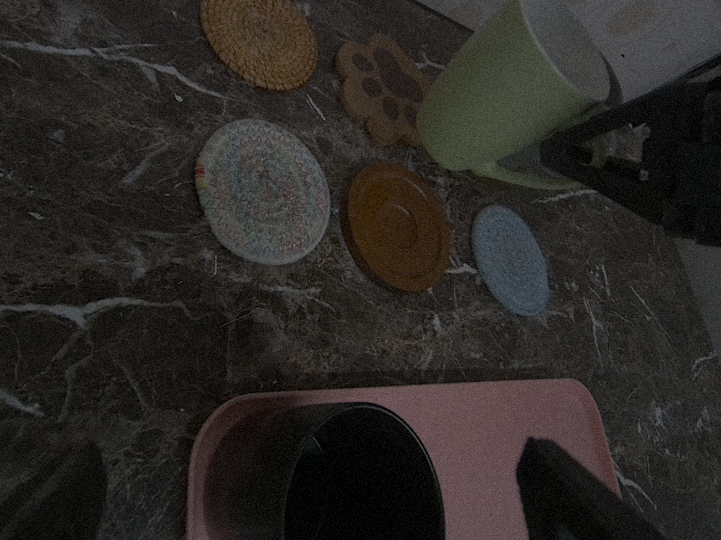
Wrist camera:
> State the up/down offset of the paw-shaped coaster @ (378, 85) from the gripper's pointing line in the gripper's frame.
0.020 m up.
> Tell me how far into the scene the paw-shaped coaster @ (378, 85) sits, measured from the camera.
0.409 m.
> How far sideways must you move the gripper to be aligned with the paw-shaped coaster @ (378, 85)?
0.068 m right.
